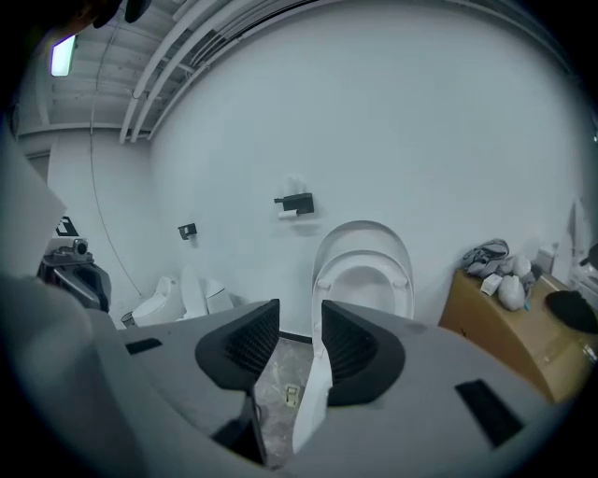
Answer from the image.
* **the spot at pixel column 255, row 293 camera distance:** 1048 millimetres.
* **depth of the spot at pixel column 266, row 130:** 702 millimetres.
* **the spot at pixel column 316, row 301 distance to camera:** 515 millimetres.
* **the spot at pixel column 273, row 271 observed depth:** 922 millimetres.
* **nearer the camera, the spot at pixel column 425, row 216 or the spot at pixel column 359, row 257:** The spot at pixel column 359, row 257.
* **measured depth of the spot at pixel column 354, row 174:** 616 millimetres.
